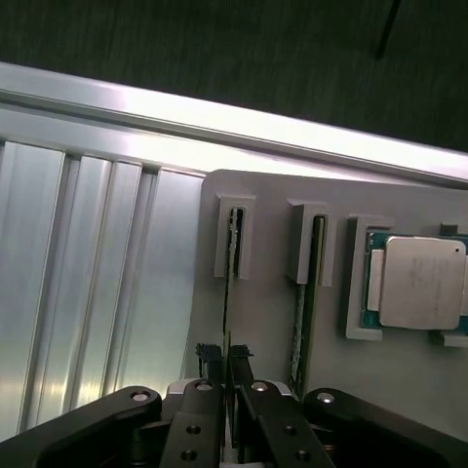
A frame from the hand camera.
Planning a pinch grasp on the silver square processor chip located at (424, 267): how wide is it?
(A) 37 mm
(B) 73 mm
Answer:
A
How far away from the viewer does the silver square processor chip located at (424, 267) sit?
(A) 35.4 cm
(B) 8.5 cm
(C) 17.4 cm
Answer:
C
